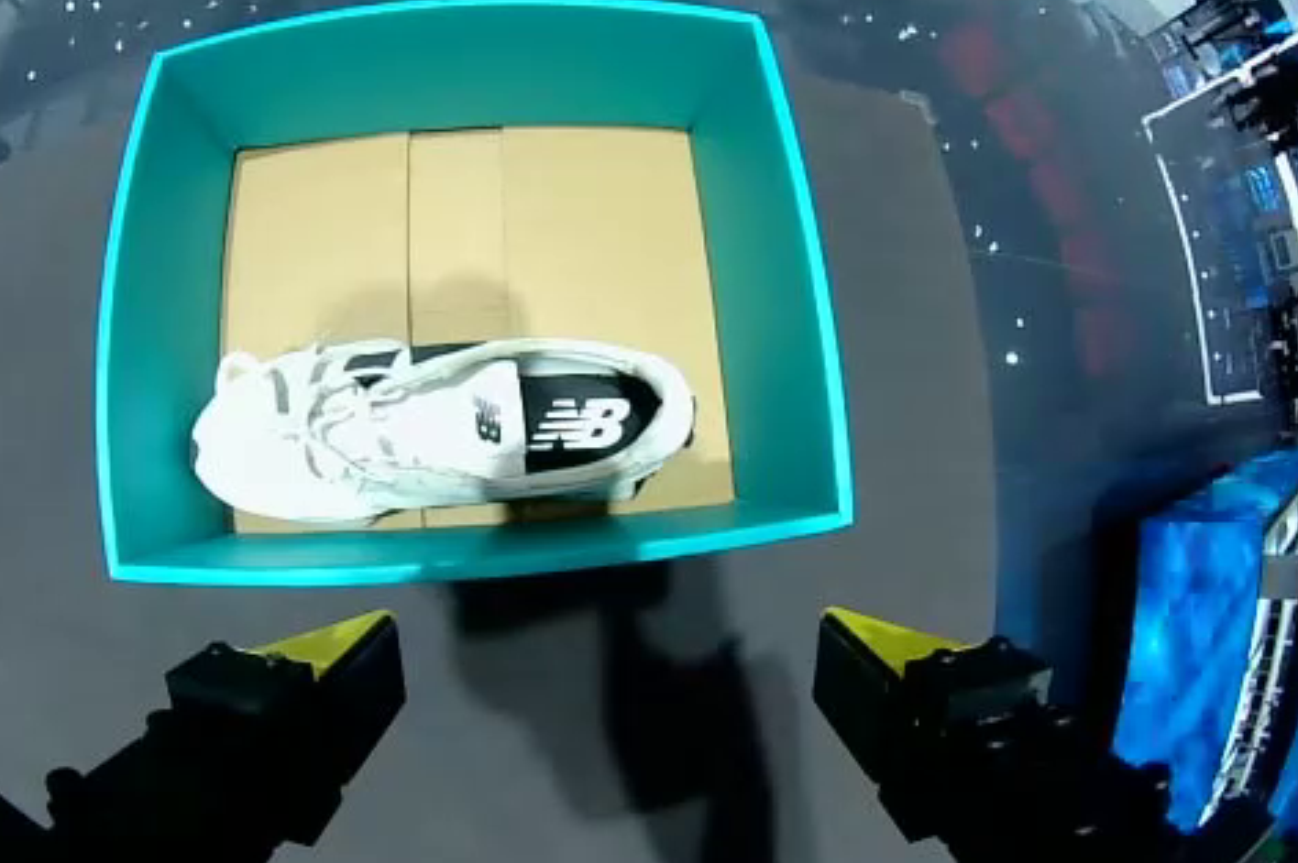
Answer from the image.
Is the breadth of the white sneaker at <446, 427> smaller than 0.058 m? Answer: No.
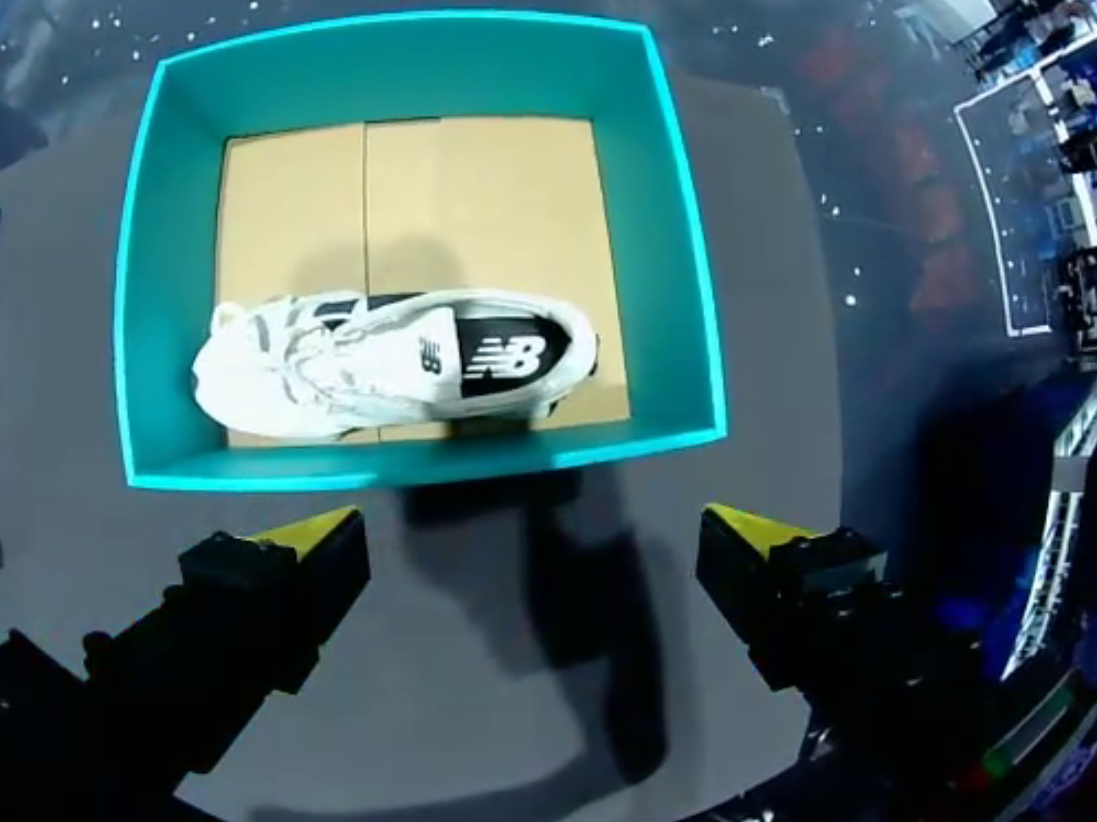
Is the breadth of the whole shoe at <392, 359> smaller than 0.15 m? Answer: Yes.
